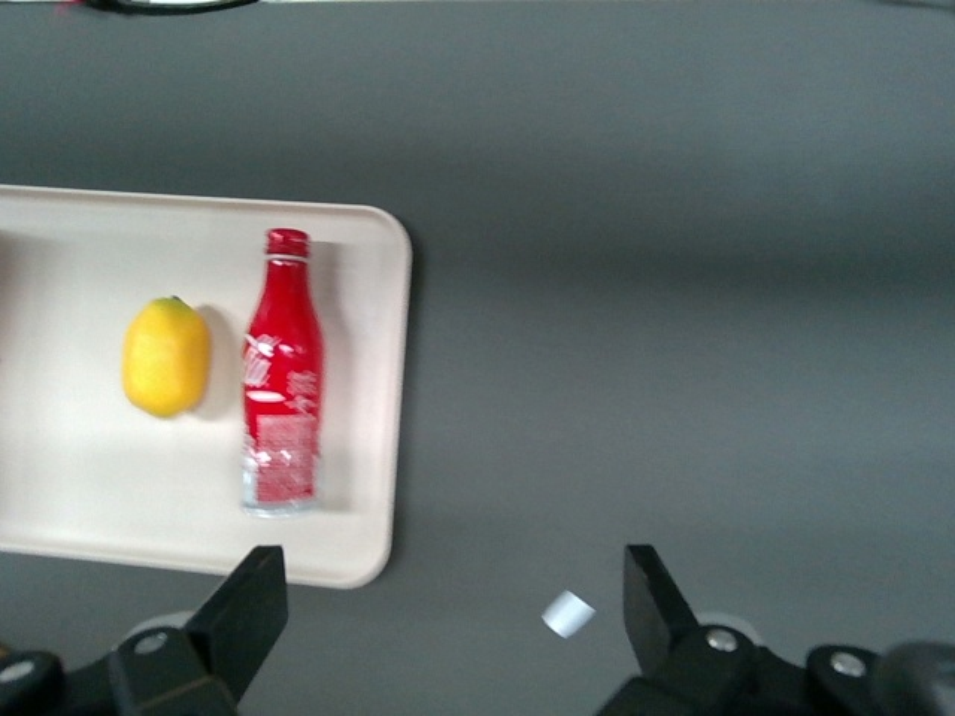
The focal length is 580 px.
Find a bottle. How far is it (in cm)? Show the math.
Position in the image: (282, 373)
Edges: (283, 228), (283, 509)
Size in pixels = 509 - 228 = 281 px
True size: about 18.3 cm
Distance = focal length * true size / size in pixels = 580 * 18.3 / 281 = 37.8 cm
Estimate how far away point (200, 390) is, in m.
0.394
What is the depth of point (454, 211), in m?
0.406
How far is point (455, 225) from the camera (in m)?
0.406
